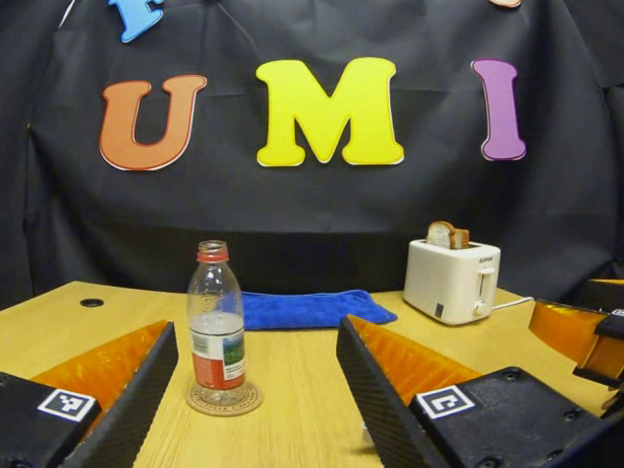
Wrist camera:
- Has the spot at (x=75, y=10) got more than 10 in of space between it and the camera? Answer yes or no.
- Yes
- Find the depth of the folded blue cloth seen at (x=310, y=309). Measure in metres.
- Approx. 0.602 m
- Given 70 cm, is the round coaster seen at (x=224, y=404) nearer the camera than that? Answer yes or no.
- Yes
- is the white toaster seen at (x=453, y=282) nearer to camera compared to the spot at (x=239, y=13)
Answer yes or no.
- Yes
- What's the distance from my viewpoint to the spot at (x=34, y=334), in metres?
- Approx. 0.357 m
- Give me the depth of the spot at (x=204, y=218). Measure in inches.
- Approx. 27.5 in
